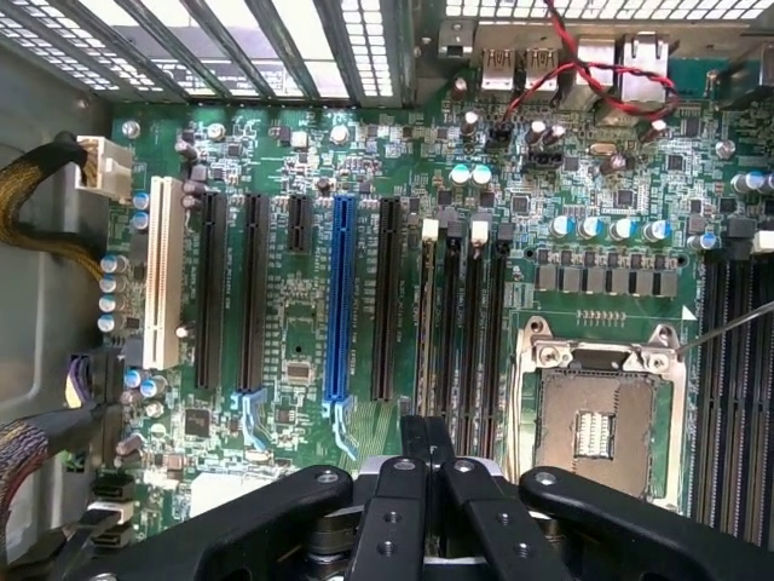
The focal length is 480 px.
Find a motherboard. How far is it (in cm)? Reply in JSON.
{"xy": [327, 275], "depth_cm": 22.1}
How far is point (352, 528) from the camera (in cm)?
10.0
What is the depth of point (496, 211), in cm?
21.5
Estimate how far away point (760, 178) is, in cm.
20.0
